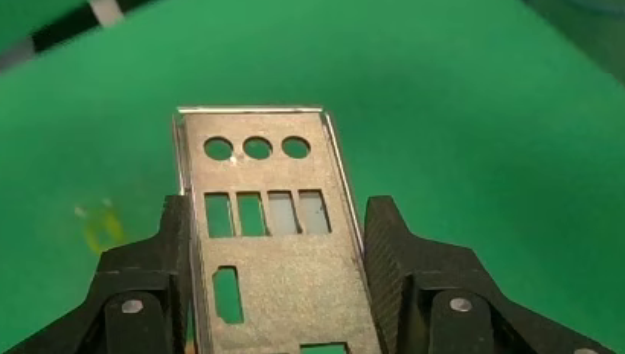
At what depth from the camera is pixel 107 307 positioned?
0.382ft

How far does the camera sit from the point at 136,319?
0.372ft

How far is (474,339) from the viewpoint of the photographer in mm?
114

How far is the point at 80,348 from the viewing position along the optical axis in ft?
0.35
